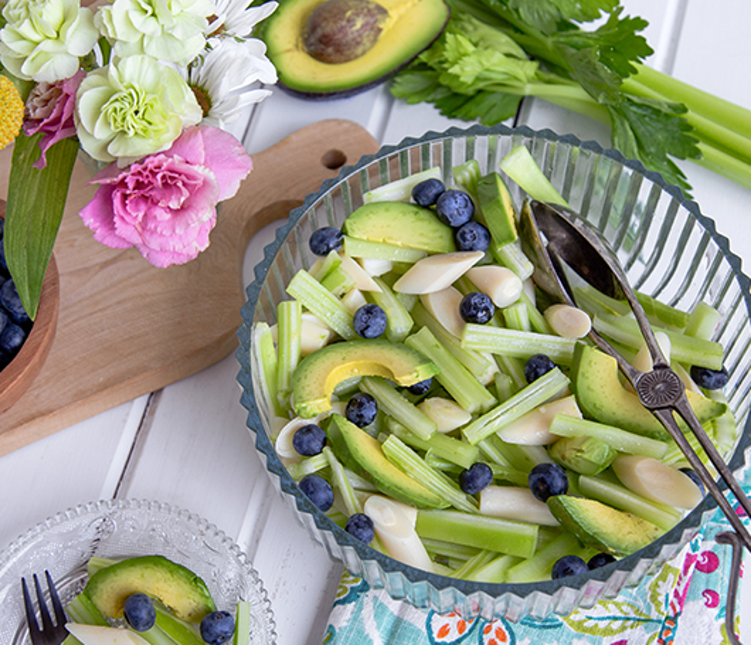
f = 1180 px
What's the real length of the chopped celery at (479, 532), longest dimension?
0.049 metres
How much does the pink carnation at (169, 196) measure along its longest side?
0.070 metres
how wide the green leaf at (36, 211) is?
0.024 metres
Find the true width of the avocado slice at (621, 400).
0.025 metres
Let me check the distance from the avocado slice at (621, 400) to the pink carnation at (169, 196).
0.203 metres
